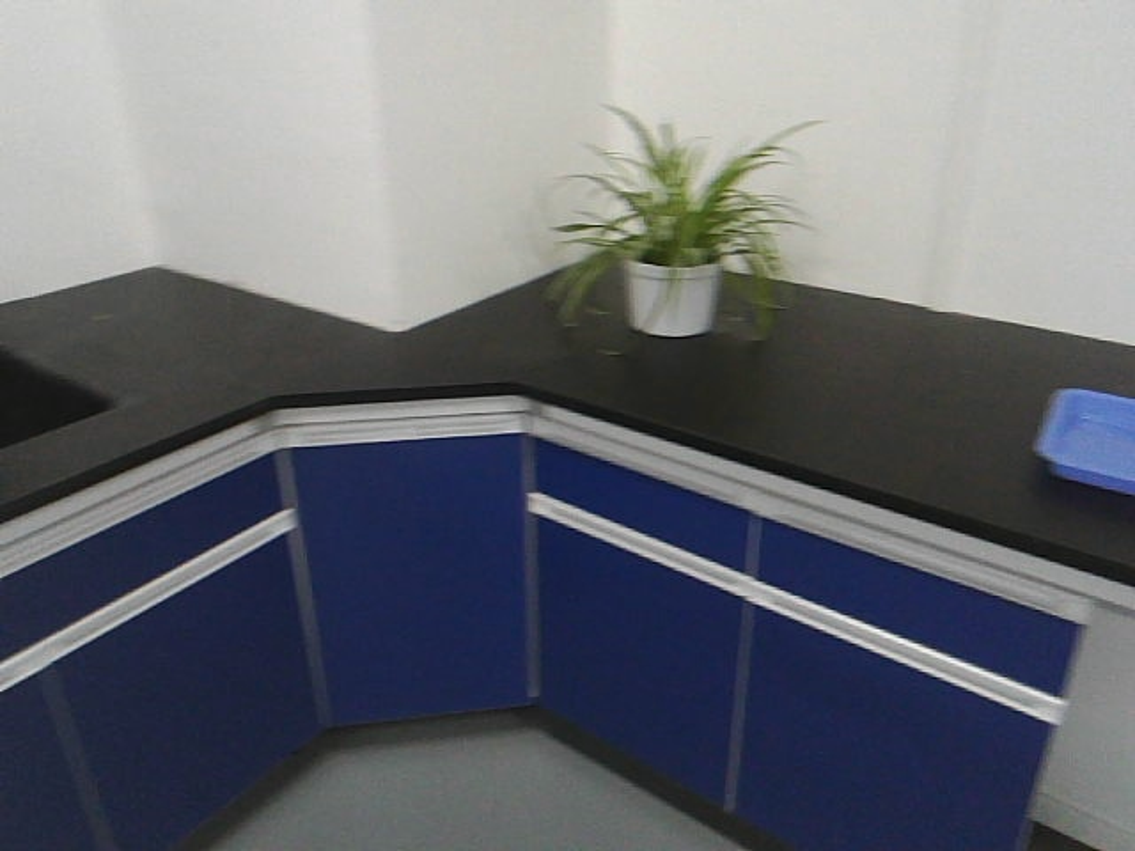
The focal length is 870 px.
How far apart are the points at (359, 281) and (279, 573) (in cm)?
51.8
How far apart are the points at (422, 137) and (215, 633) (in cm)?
86.4
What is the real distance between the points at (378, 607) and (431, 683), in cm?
19.6
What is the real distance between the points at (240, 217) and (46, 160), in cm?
35.3
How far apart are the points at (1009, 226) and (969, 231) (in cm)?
6.9
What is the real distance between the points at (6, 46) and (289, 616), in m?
1.118
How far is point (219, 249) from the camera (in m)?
1.767
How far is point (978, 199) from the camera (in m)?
1.542
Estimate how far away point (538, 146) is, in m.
1.709
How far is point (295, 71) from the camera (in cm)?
146.2
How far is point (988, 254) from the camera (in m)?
1.564
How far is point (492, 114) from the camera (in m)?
1.574
